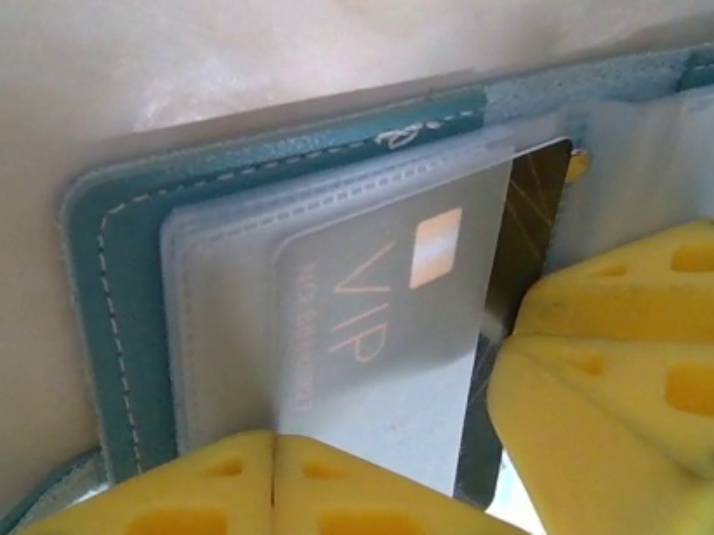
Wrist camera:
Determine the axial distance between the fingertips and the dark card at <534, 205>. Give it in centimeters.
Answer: 2.7cm
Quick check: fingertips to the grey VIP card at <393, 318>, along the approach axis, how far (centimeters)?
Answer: 1.3cm
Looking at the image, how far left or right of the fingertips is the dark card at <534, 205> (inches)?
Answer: right 1.6in
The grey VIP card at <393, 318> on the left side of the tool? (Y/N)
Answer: N
